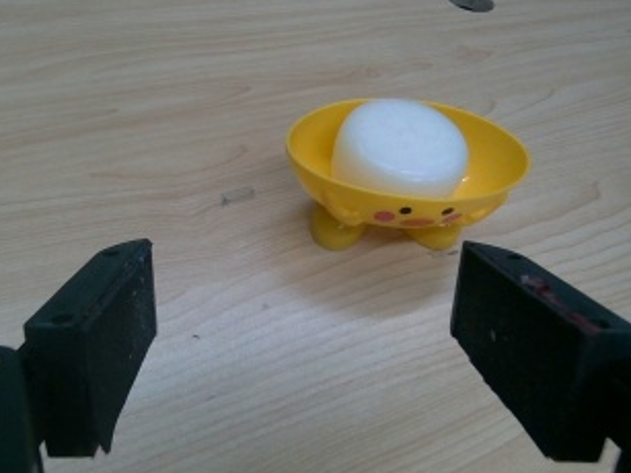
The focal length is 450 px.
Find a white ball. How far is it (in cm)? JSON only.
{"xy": [401, 144], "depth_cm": 21.4}
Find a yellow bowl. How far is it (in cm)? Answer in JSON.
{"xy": [352, 206], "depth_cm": 21.5}
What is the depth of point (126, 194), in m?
0.264
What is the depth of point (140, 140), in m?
0.291
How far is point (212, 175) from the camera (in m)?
0.279
